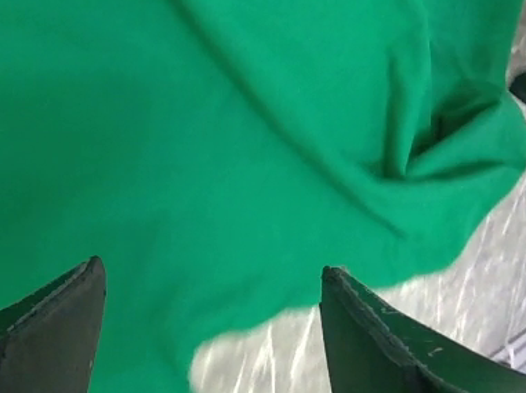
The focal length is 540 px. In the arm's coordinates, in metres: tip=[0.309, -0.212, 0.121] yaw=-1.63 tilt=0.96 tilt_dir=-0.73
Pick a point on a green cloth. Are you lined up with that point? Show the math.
Green cloth: at (140, 84)
Going straight down, the gripper lands at: (48, 216)
Gap right in the image: about 0.045 m
Gap up in the image: about 0.057 m
Image right, in the arm's axes = (cos(yaw), sin(yaw)) = (cos(-1.63), sin(-1.63)) = (-0.059, -0.998)
Image up, in the arm's axes = (-sin(yaw), cos(yaw)) = (0.998, -0.059)
Move = gap right * image right + gap up * image up = 0.045 * (-0.059, -0.998) + 0.057 * (0.998, -0.059) = (0.054, -0.048) m
Goal = tip + move = (0.309, -0.212) + (0.054, -0.048) = (0.363, -0.260) m
Distance to move = sqrt(0.054^2 + (-0.048)^2) = 0.072 m
Lined up (within 0.02 m)? 0.072 >= 0.02, so no
